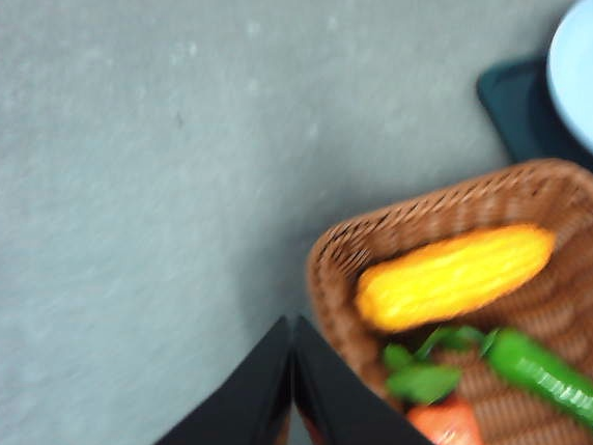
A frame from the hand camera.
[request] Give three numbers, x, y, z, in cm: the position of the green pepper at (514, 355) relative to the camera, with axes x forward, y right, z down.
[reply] 28.8, 13.2, 8.6
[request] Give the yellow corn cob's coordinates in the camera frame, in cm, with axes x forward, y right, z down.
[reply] 29.7, 9.5, 4.0
